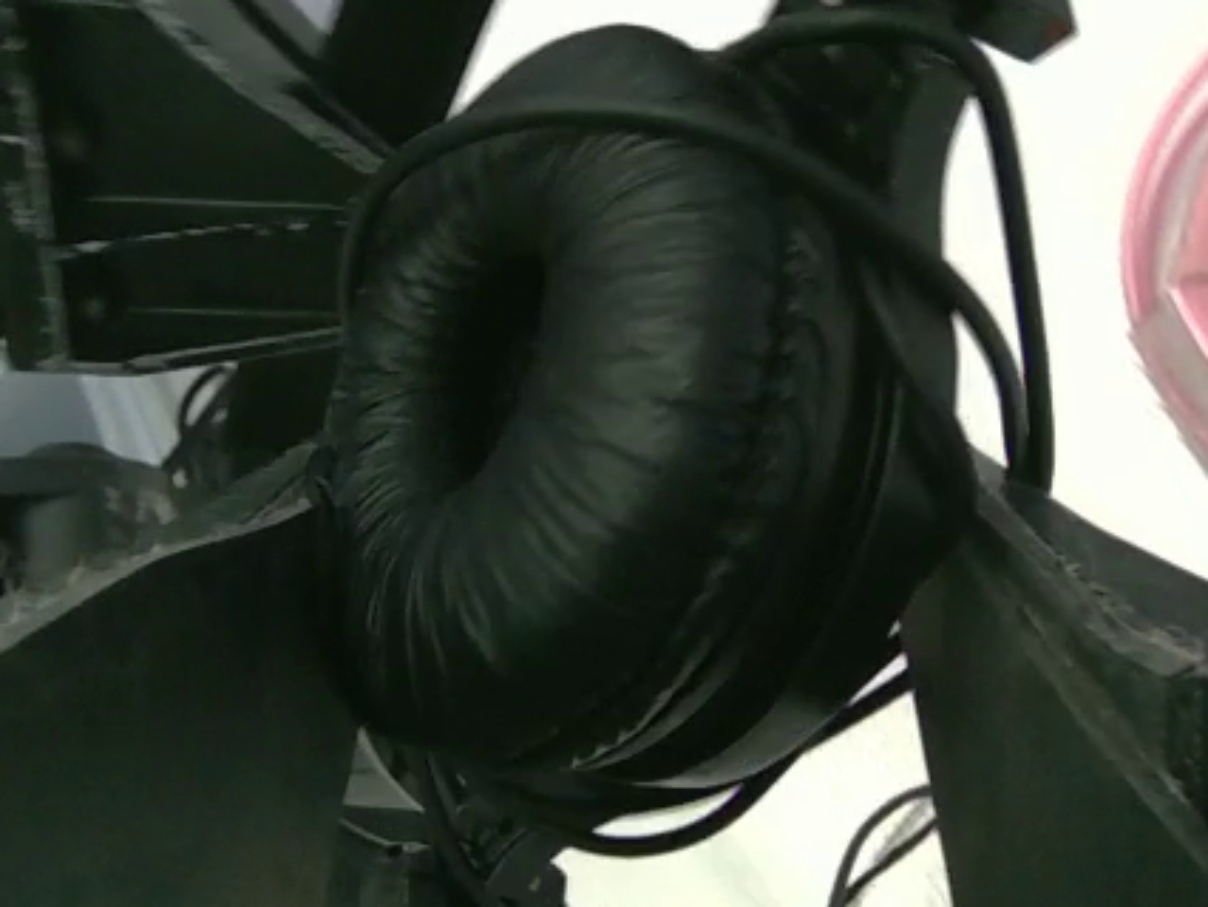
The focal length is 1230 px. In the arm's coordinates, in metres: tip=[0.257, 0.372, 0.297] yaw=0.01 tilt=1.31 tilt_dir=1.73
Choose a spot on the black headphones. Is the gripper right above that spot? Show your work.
Black headphones: pixel (650, 460)
Spot straight below the gripper: (1075, 673)
Offset right in the picture ≈ 0.024 m (measured in the arm's xy plane; from this camera angle, the point appears left of the landing spot)
Offset up in the picture ≈ -0.014 m (measured in the arm's xy plane; from this camera angle, the point appears above the landing spot)
Picture right, in the arm's axes = (cos(yaw), sin(yaw)) = (cos(0.01), sin(0.01)) = (1.000, 0.010)
Picture up, in the arm's axes = (-sin(yaw), cos(yaw)) = (-0.010, 1.000)
Move = offset right × picture right + offset up × picture up = 0.024 × (1.000, 0.010) + (-0.014) × (-0.010, 1.000) = (0.024, -0.014) m
Goal = tip + move = (0.257, 0.372) + (0.024, -0.014) = (0.281, 0.358) m
Length of the move = √(0.024² + (-0.014)²) = 0.028 m
Lined up (within 0.02 m)? 0.028 ≥ 0.02, so no
